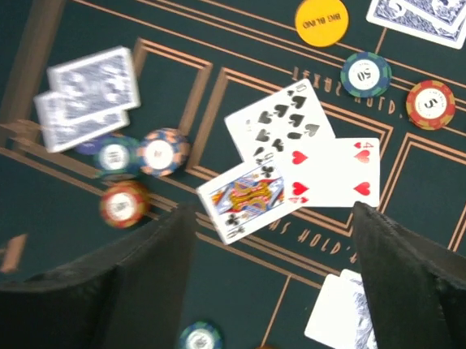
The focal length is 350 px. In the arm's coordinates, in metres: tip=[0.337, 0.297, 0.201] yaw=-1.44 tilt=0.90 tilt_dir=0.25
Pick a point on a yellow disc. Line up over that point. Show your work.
Yellow disc: pixel (321, 19)
Going straight down, the gripper lands at: (302, 210)
Gap right in the image ≈ 0.021 m
Gap up in the image ≈ 0.175 m
Image right, in the arm's axes = (cos(yaw), sin(yaw)) = (cos(-1.44), sin(-1.44)) = (0.130, -0.991)
Image up, in the arm's axes = (-sin(yaw), cos(yaw)) = (0.991, 0.130)
Move = gap right * image right + gap up * image up = 0.021 * (0.130, -0.991) + 0.175 * (0.991, 0.130) = (0.176, 0.002) m
New position = tip + move = (0.337, 0.297) + (0.176, 0.002) = (0.513, 0.299) m
Distance to move = sqrt(0.176^2 + 0.002^2) = 0.176 m
Lined up already (within 0.02 m)? 0.176 >= 0.02, so no
